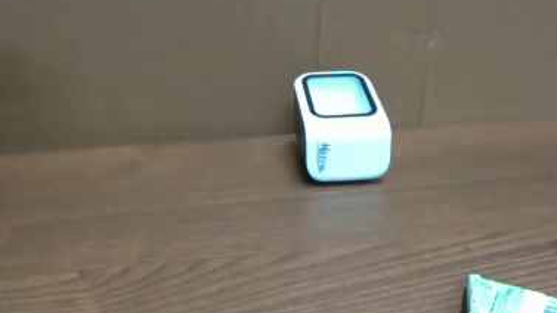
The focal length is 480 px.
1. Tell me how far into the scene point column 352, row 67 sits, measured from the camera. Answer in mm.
622 mm
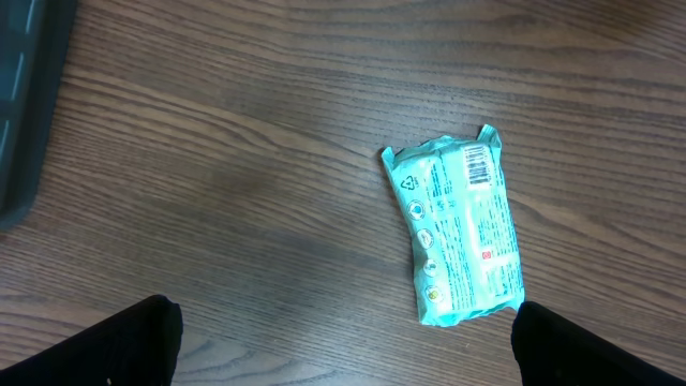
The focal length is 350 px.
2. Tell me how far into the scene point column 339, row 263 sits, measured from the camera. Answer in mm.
250 mm
